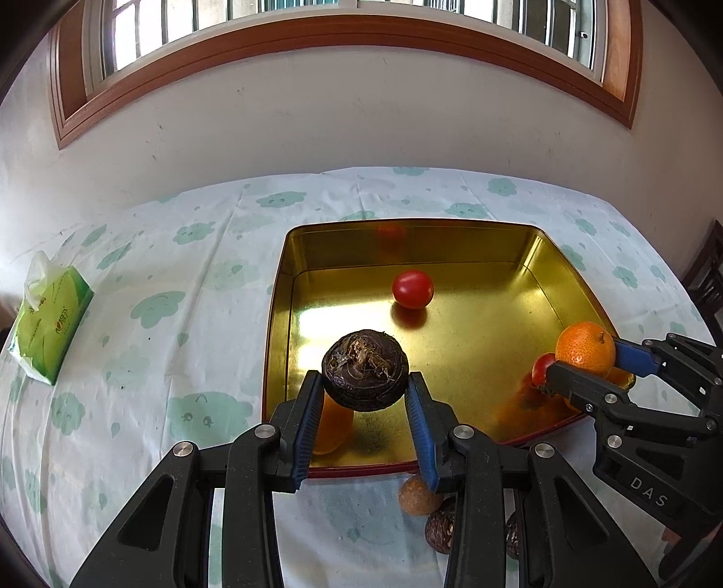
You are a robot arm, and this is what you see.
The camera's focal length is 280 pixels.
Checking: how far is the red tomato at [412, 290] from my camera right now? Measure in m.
0.204 meters.

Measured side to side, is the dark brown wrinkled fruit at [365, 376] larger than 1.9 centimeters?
Yes.

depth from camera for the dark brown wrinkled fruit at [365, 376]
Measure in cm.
10.9 centimeters.

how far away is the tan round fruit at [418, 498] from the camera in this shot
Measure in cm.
11.2 centimeters.

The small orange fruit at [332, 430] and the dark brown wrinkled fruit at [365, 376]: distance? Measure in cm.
4.6 centimeters.

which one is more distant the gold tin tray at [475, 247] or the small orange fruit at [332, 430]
The gold tin tray.

